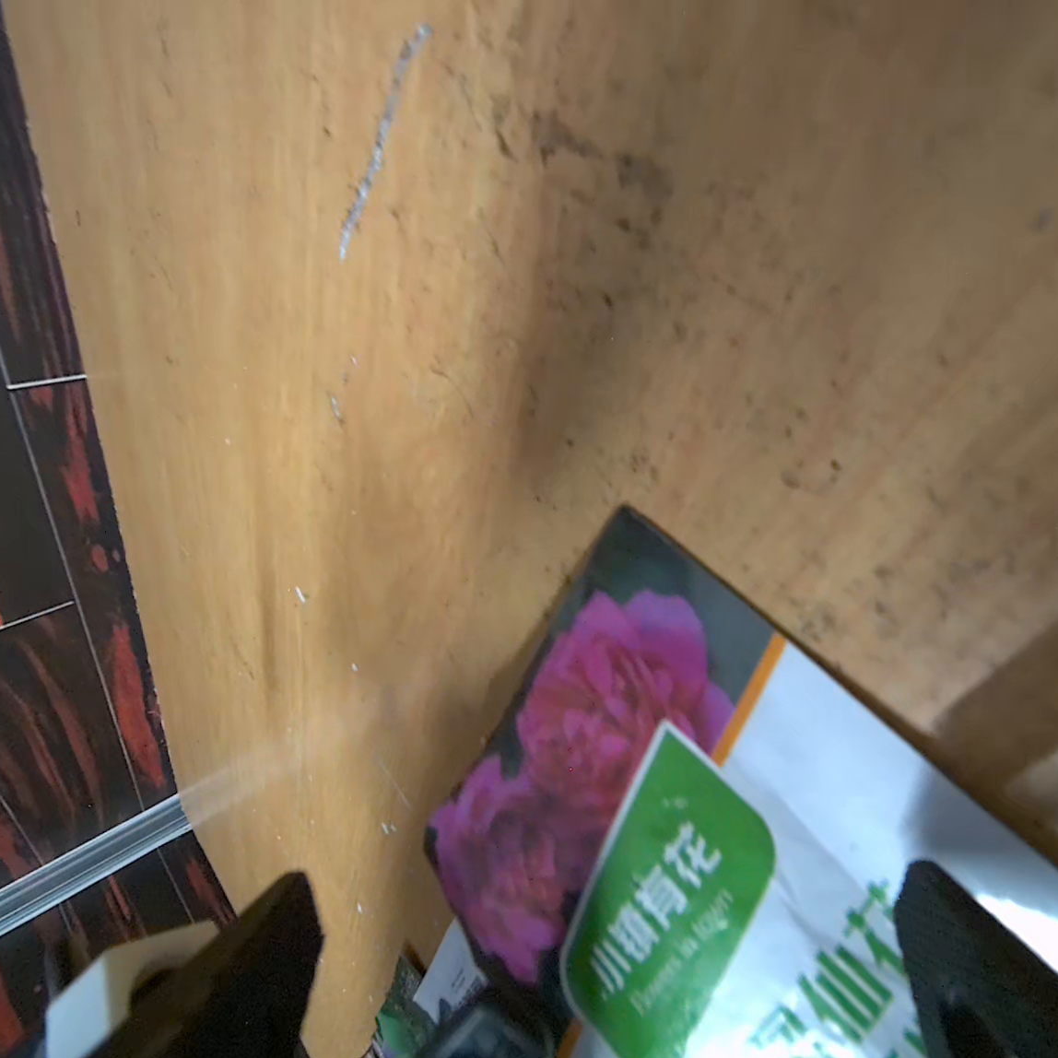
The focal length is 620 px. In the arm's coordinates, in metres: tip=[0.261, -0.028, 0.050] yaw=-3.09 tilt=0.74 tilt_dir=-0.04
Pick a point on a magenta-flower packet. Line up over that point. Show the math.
Magenta-flower packet: pixel (617, 729)
Where the gripper would land: (734, 760)
Gap right in the picture ≈ -0.027 m
Gap up in the picture ≈ -0.006 m (measured in the arm's xy plane; from this camera angle, the point appears above the landing spot)
Picture right, in the arm's axes = (cos(yaw), sin(yaw)) = (cos(-3.09), sin(-3.09)) = (-0.999, -0.052)
Picture up, in the arm's axes = (-sin(yaw), cos(yaw)) = (0.052, -0.999)
Move = gap right × picture right + gap up × picture up = -0.027 × (-0.999, -0.052) + (-0.006) × (0.052, -0.999) = (0.027, 0.007) m
Goal = tip + move = (0.261, -0.028) + (0.027, 0.007) = (0.288, -0.021) m
Distance to move = √(0.027² + 0.007²) = 0.028 m
Already lined up (within 0.02 m)? 0.028 ≥ 0.02, so no
